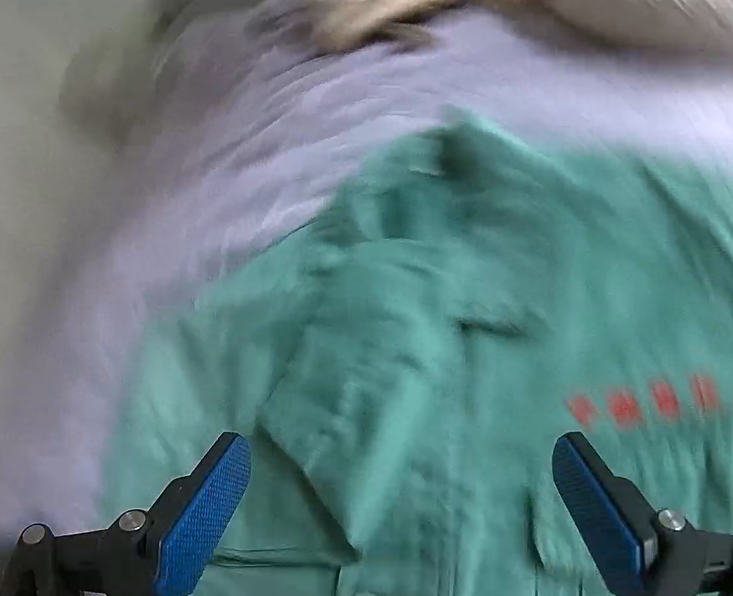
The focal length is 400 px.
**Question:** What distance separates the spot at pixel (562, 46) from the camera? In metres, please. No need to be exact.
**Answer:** about 0.33 m

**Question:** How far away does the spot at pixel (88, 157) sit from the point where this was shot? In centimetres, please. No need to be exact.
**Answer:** about 168 cm

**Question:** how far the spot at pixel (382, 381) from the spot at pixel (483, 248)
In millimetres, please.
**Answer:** about 91 mm

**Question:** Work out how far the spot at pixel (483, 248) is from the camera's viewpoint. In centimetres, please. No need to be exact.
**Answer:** about 21 cm

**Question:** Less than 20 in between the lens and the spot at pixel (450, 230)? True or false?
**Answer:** true

